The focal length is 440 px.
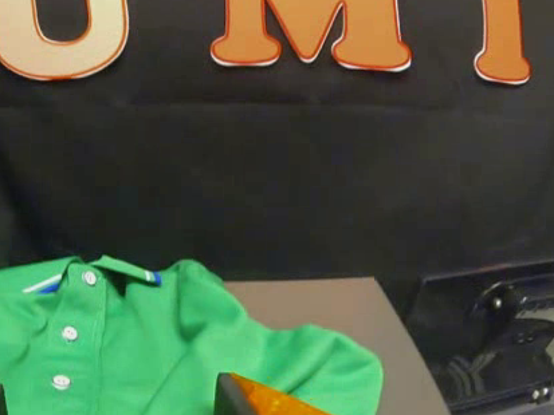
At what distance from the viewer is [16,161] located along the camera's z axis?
830 millimetres

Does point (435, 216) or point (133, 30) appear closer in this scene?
point (133, 30)

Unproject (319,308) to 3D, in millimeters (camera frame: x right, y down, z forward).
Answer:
(37, 88, 336)

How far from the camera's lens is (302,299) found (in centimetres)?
35.0

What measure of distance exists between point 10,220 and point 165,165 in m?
0.443

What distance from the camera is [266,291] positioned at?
0.361 metres

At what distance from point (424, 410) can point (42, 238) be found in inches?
38.66

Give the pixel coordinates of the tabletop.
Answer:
(311, 312)

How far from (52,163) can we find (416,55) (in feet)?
2.672

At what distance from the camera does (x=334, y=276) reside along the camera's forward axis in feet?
3.390

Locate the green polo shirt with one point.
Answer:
(110, 412)

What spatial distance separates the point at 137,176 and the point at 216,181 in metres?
0.166

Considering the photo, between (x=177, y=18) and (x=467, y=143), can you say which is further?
(x=467, y=143)

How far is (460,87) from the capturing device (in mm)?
857

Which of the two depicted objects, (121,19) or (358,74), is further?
(358,74)

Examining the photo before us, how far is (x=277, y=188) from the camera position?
3.011ft

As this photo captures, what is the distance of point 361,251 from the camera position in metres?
1.008

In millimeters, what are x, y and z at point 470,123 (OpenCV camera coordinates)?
(447, -201, 895)

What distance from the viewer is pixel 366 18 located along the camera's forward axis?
77.3cm
